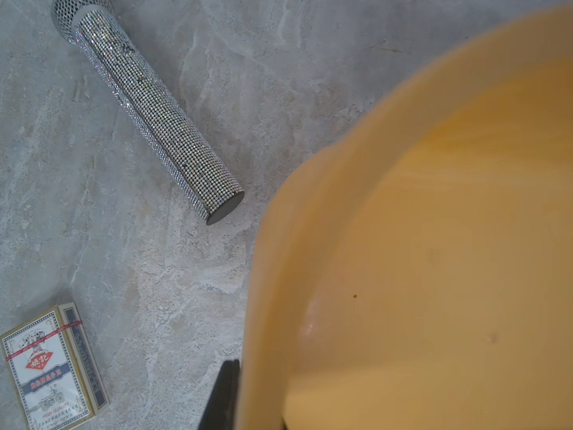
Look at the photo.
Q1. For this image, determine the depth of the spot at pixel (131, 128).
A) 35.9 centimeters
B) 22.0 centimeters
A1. B)

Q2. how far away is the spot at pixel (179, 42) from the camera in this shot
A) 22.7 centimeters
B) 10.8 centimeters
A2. A)

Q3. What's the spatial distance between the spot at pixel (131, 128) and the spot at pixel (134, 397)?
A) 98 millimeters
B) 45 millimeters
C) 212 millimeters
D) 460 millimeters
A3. C)

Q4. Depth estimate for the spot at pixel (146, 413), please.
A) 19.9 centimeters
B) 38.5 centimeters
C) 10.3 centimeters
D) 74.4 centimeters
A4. A)

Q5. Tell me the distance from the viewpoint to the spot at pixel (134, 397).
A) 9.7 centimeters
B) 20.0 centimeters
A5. B)

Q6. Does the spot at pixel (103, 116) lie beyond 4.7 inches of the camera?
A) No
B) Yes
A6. B)

